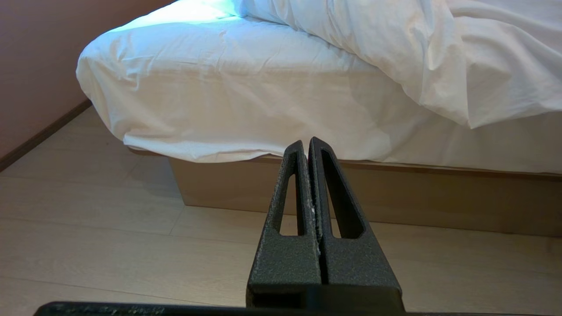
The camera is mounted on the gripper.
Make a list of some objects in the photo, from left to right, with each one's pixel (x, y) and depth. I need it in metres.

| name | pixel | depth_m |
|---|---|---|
| white duvet | [473, 64] | 0.480 |
| wooden bed base | [522, 203] | 0.792 |

